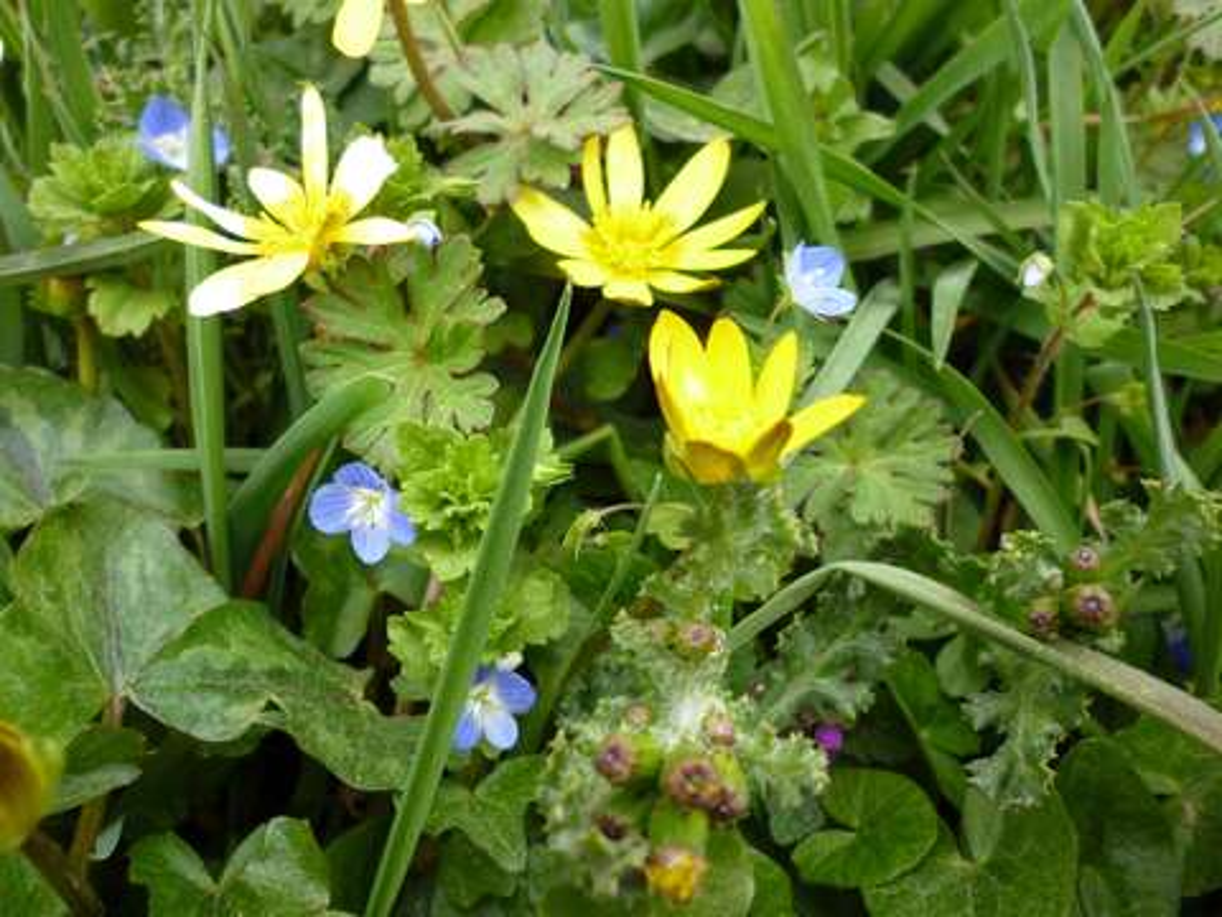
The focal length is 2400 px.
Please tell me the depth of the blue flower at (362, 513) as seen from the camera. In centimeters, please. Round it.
About 29 centimeters.
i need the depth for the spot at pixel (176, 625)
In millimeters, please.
About 284 millimeters from the camera.
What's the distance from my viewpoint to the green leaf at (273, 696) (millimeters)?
273 millimeters from the camera.
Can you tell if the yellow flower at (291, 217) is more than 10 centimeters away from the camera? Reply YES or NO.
YES
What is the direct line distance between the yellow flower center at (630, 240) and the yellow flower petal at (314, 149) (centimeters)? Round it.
Roughly 4 centimeters.
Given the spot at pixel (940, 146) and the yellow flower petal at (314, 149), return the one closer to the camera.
Closer: the yellow flower petal at (314, 149)
